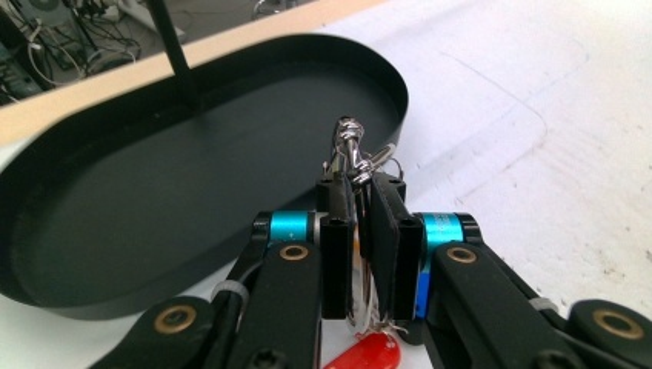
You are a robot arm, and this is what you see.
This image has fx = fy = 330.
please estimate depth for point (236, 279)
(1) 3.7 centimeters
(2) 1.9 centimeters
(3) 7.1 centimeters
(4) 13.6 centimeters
3
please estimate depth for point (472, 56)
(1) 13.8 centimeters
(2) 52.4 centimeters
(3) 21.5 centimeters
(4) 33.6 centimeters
4
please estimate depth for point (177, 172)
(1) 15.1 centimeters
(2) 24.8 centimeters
2
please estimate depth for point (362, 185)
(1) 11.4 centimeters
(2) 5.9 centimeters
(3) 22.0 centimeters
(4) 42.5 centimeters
1
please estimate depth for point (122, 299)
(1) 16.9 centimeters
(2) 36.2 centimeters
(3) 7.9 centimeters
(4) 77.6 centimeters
1
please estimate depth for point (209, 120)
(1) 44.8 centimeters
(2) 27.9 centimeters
2
